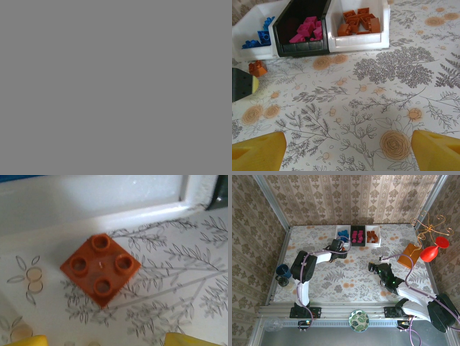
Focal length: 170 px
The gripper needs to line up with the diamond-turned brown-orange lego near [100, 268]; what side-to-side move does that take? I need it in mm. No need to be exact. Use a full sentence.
Lining my fingers up with the diamond-turned brown-orange lego near [100, 268] takes a sideways move of 3 millimetres to the left.
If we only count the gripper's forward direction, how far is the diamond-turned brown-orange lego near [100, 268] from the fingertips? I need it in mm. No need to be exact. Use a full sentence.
Along where the gripper points, the separation between its tips and the diamond-turned brown-orange lego near [100, 268] is 12 millimetres.
